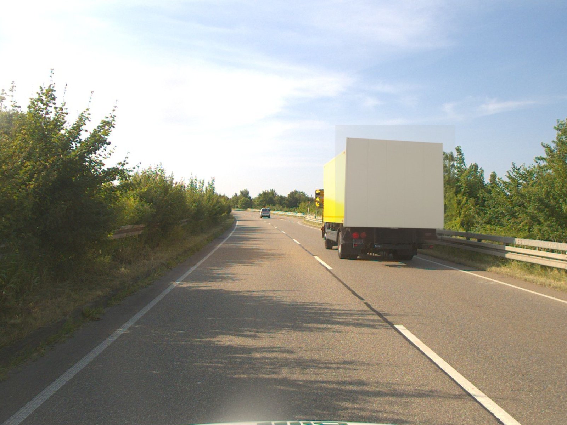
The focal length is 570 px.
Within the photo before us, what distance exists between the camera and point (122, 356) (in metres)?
5.91

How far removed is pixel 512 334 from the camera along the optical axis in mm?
7460

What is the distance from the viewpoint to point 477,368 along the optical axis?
575 centimetres

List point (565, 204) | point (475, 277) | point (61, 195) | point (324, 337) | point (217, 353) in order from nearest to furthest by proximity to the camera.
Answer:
point (217, 353)
point (324, 337)
point (61, 195)
point (475, 277)
point (565, 204)

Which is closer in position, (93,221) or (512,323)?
(512,323)

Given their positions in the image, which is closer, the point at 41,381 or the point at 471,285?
the point at 41,381

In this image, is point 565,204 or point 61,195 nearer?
point 61,195

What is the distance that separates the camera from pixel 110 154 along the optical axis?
1021 centimetres

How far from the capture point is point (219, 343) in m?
6.71

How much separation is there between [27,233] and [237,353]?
3953mm

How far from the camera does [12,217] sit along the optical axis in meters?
6.38

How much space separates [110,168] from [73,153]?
192cm

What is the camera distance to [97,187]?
29.8 ft

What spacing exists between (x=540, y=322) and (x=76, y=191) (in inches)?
285

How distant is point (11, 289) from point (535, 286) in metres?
10.4

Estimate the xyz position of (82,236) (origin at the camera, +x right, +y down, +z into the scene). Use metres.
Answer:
(-3.22, 0.36, 9.09)

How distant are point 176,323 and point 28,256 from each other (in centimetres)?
256

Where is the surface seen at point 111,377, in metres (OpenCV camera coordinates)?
(-1.59, 1.45, 5.26)

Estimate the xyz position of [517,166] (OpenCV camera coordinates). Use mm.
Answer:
(11965, -2228, 29501)

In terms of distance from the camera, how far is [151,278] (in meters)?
12.2

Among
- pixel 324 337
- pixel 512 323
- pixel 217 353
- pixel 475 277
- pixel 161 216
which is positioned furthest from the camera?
pixel 161 216

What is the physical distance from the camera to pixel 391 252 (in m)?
17.9

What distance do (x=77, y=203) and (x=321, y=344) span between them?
4.93m
